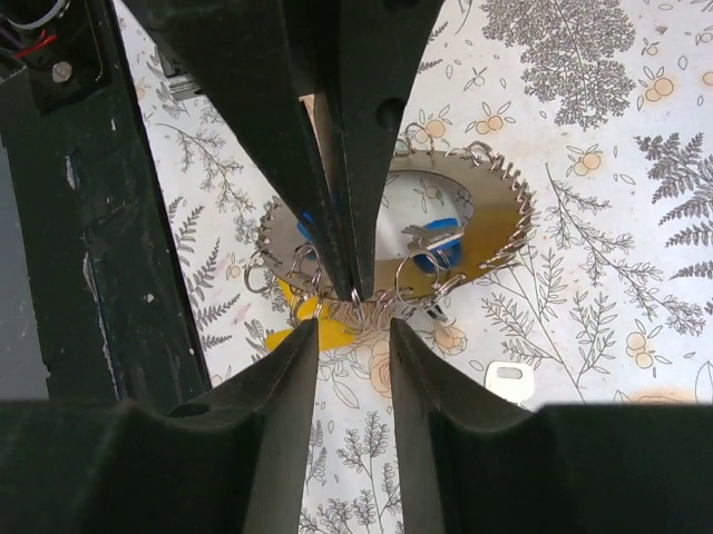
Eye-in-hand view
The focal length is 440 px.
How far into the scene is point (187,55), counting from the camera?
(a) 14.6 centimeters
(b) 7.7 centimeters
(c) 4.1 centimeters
b
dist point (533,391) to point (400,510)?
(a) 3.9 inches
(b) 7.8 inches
a
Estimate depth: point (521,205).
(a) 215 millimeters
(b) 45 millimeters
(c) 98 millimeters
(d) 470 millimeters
a
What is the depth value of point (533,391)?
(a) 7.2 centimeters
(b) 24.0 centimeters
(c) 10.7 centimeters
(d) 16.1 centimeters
b
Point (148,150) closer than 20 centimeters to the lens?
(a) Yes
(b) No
b
